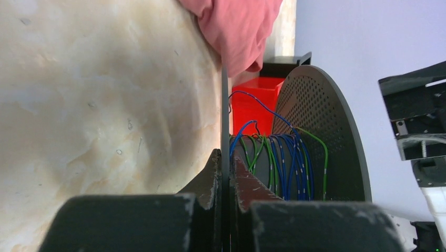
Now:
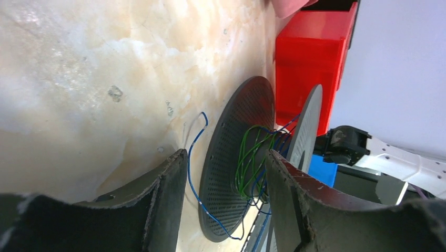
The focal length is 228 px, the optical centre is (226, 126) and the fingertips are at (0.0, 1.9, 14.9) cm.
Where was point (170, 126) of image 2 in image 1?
[128, 137]
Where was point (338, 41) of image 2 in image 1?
[273, 91]
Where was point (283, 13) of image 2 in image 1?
[230, 73]
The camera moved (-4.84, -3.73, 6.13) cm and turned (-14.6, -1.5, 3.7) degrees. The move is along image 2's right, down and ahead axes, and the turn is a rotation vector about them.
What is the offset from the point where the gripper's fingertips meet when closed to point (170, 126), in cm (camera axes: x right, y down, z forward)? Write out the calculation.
Match in image 1: (128, 137)
Lens distortion: small
Corrected for the turn = (128, 137) rotated by (14.6, 1.5, -3.7) degrees = (132, 85)
Disparity in y = 85 - 126 = -41 px
Pixels from centre = 85 - 126 = -41 px
Depth = (focal length · move down - pixels from centre · move ahead) / disparity = (228 · (-3.73) - (-41) · 6.13) / (-41) = (-850.44 - (-251.33)) / (-41) = -599.11 / (-41) = 14.6 cm
Right of the camera = (x - centre x) · depth / focal length = (170 - 226) · 14.6 / 228 = -3.6 cm
Down from the camera = (y - centre y) · depth / focal length = (126 - 126) · 14.6 / 228 = 0.0 cm
From the fingertips = (right, down, depth) - fingertips = (-3.6, 0.0, 14.6) - (0.0, 1.9, 14.9) = (-3.6, -1.9, -0.3) cm
Between the fingers? maybe
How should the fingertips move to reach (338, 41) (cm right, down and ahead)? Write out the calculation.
Match in image 1: (273, 91)
Lens distortion: small
Corrected for the turn = (273, 91) rotated by (14.6, 1.5, -3.7) degrees = (279, 24)
Disparity in x = 279 - 338 = -59 px
Pixels from centre = 279 - 226 = 53 px
Depth = (focal length · move right - pixels from centre · move ahead) / disparity = (228 · (-4.84) - 53 · 6.13) / (-59) = (-1103.52 - 324.89) / (-59) = -1428.41 / (-59) = 24.2 cm
Right of the camera ≈ 12.0 cm
Down from the camera ≈ -9.1 cm
From the fingertips = (right, down, depth) - fingertips = (12.0, -9.1, 24.2) - (0.0, 1.9, 14.9) = (12.0, -11.0, 9.3) cm
Between the fingers? no
